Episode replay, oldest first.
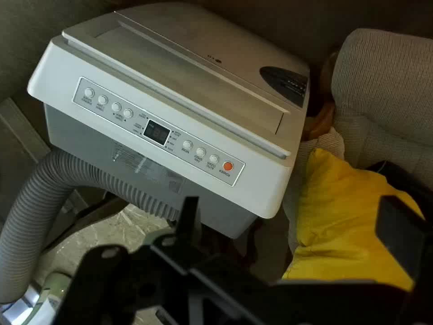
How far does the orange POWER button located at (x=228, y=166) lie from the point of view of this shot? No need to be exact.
Approximately 564 millimeters.

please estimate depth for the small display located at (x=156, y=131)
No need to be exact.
Approximately 570 millimeters.

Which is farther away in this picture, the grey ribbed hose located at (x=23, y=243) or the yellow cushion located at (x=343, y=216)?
The grey ribbed hose.

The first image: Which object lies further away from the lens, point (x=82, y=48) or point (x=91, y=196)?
Point (x=91, y=196).

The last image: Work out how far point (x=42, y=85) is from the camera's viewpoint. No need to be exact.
Approximately 576 millimeters.

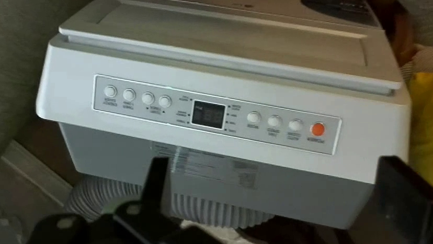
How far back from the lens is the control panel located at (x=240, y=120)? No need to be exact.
Approximately 479 millimeters.

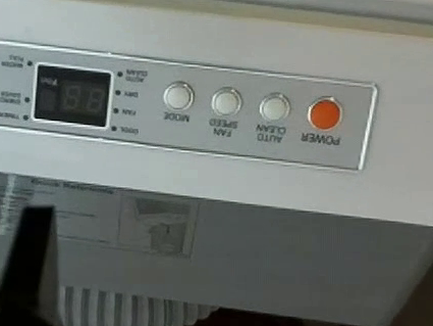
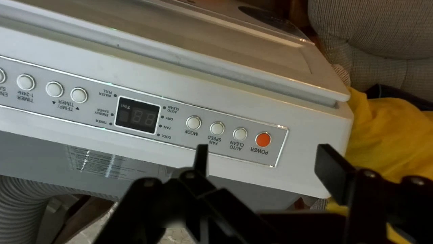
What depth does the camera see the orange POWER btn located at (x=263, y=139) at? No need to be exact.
Approximately 269 millimeters.

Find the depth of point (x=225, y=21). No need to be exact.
Approximately 349 millimeters.

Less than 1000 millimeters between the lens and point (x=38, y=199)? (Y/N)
Y.

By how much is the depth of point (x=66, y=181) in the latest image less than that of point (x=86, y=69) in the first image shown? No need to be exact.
214 millimeters.

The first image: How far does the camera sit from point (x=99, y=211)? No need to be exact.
Approximately 1153 millimeters.

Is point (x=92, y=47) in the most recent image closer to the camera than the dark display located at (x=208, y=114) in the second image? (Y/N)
Y.

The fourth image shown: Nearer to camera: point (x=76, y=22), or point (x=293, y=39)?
Point (x=76, y=22).

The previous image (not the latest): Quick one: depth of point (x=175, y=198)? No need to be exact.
Approximately 450 millimeters.

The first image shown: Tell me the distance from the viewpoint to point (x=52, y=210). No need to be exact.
Approximately 1056 millimeters.

